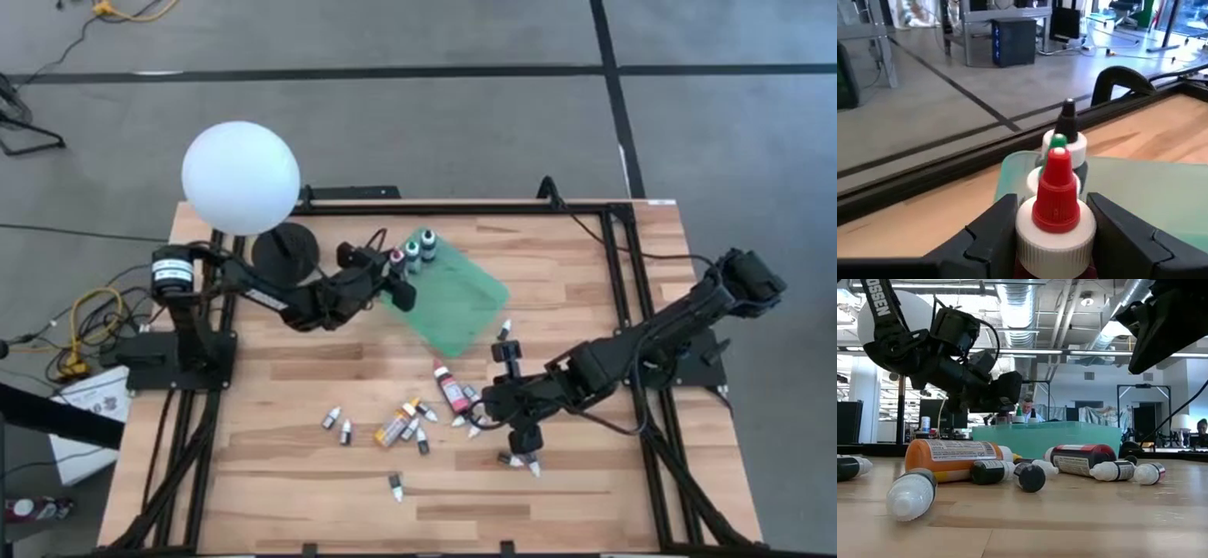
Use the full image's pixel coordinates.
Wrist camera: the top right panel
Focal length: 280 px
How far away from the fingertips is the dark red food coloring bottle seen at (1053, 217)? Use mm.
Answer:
24 millimeters
